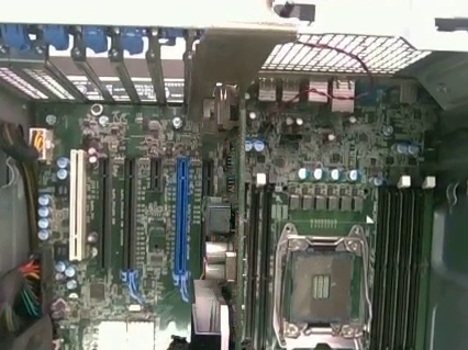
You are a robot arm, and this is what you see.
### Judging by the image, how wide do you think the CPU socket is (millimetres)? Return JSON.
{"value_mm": 76}

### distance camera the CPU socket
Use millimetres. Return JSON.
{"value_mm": 352}

